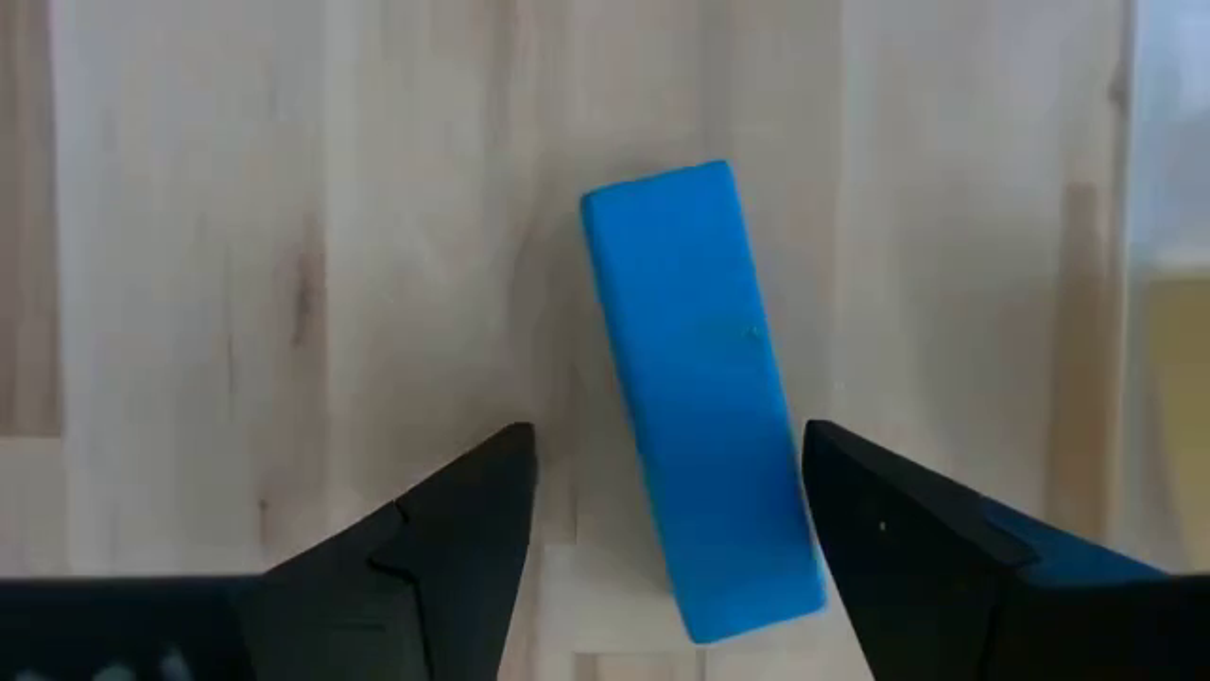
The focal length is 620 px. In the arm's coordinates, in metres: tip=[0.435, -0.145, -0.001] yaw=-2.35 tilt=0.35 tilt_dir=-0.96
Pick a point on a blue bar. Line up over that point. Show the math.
Blue bar: at (704, 396)
Going straight down, the gripper lands at: (676, 447)
Gap right in the picture ≈ 0.003 m
Gap up in the picture ≈ 0.010 m
Picture right, in the arm's axes = (cos(yaw), sin(yaw)) = (cos(-2.35), sin(-2.35)) = (-0.703, -0.711)
Picture up, in the arm's axes = (-sin(yaw), cos(yaw)) = (0.711, -0.703)
Move = gap right × picture right + gap up × picture up = 0.003 × (-0.703, -0.711) + 0.010 × (0.711, -0.703) = (0.005, -0.009) m
New position = tip + move = (0.435, -0.145) + (0.005, -0.009) = (0.440, -0.154) m
Length of the move = √(0.005² + (-0.009)²) = 0.010 m
Lined up to begin with (within 0.02 m)? 0.010 < 0.02, so yes
